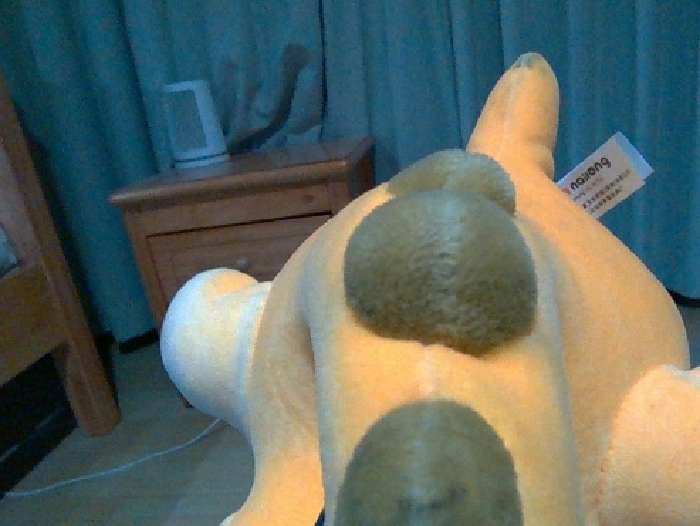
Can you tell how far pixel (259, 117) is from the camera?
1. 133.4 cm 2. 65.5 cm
1
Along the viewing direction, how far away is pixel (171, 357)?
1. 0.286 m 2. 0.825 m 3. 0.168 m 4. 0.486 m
3
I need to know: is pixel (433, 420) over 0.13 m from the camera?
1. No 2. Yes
1
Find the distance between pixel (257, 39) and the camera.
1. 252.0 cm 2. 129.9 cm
2
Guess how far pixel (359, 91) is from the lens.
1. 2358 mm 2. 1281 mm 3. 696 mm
2
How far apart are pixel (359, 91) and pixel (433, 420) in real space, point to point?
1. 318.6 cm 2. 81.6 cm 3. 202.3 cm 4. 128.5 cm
4
